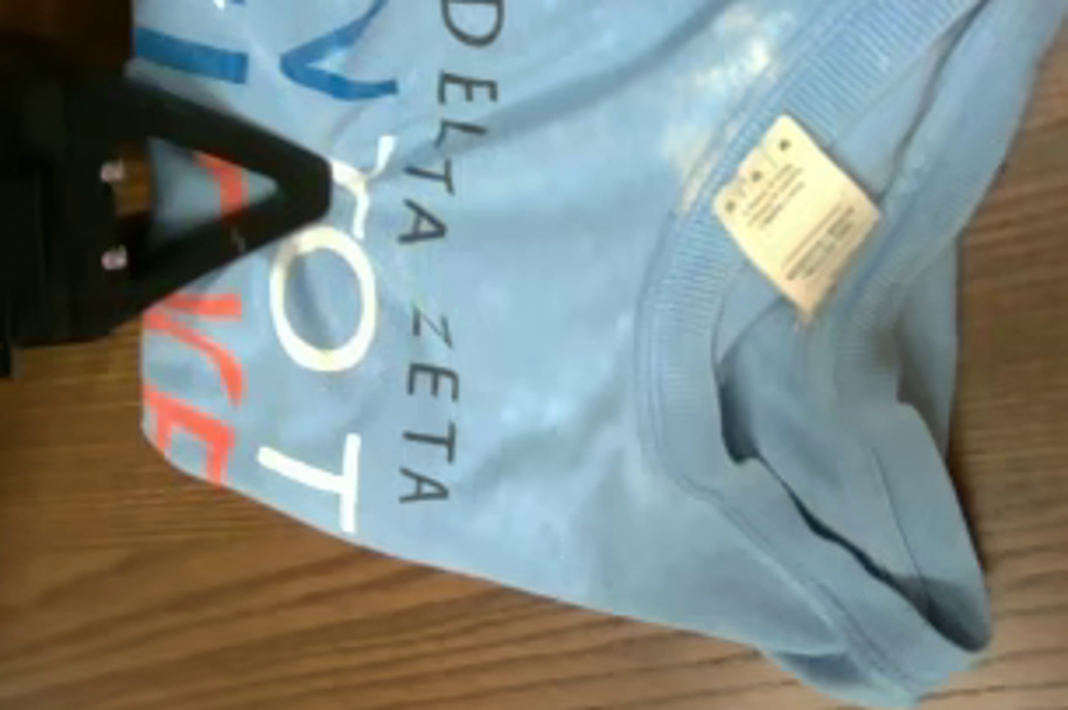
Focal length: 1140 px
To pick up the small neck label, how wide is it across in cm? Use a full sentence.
The physical width of the small neck label comes out to 3.5 centimeters.
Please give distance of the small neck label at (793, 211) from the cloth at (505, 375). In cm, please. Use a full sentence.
The straight-line distance between the small neck label at (793, 211) and the cloth at (505, 375) is 8.5 centimeters.
